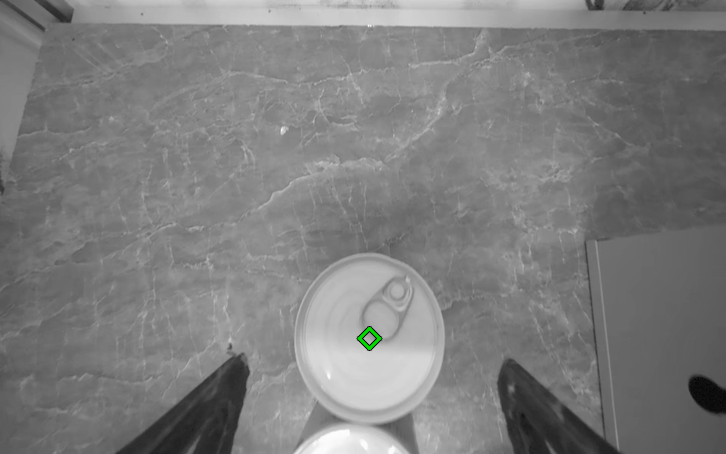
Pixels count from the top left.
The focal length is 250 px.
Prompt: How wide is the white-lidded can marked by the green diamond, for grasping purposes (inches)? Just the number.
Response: 3.0

